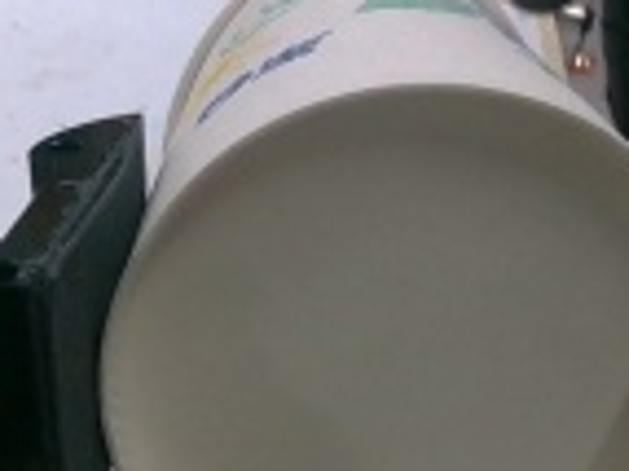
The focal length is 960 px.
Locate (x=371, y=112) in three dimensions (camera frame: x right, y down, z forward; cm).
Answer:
(0.5, -1.0, 7.7)

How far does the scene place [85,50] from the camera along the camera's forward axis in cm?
41.0

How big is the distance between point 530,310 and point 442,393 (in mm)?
11

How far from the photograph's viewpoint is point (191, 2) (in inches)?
18.06

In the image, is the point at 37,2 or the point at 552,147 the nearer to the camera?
the point at 552,147

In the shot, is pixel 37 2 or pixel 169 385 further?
pixel 37 2

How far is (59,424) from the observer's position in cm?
8.0

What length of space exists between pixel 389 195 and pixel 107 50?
35.5cm

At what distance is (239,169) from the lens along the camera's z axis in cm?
7.8

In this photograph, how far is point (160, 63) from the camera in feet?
1.339

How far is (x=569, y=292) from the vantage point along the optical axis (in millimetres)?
82

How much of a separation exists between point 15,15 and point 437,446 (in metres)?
0.391

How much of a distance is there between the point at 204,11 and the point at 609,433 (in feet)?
1.305

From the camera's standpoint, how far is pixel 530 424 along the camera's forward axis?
0.279 ft

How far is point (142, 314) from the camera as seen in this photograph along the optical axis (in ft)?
0.269

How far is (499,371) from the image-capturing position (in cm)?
8.4

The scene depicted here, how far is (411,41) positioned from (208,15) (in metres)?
0.375

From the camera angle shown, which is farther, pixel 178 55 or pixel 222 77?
pixel 178 55

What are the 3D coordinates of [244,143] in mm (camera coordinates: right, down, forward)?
(-6, -8, 78)

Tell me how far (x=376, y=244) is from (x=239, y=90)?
0.071 ft

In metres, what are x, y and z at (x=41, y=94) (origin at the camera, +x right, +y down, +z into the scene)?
(-0.109, -0.057, 0.378)

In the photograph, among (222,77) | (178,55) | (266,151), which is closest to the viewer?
(266,151)

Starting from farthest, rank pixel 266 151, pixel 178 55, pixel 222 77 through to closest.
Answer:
pixel 178 55 > pixel 222 77 > pixel 266 151
